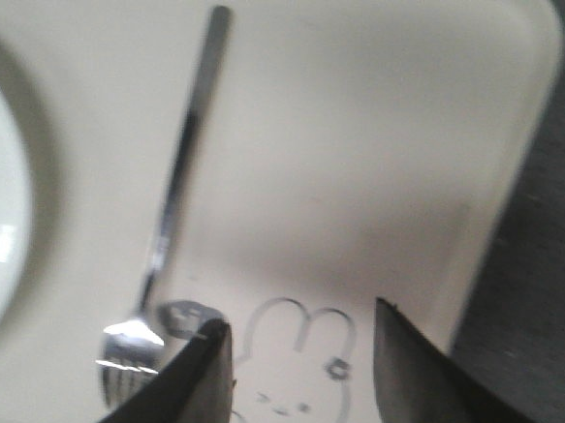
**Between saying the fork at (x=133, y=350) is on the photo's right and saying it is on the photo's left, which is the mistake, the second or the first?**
the first

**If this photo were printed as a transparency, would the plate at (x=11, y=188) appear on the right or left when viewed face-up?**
left

